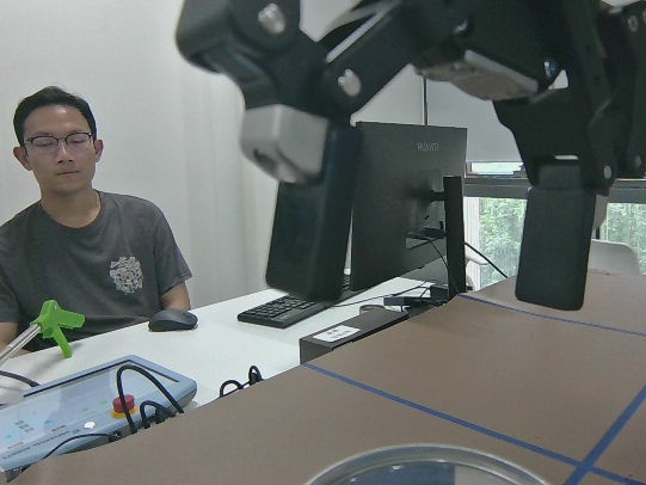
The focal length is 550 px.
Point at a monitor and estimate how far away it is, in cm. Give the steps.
Pixel: (401, 204)
Edge pixels: (407, 272), (409, 124)
Size in pixels = √((409 - 407)² + (272 - 124)²) = 148 px
True size ≈ 31.7 cm
Depth = focal length × true size / size in pixels = 550 × 31.7 / 148 = 117.8 cm
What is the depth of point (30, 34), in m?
2.088
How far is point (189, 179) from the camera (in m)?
2.614
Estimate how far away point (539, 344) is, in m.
0.826
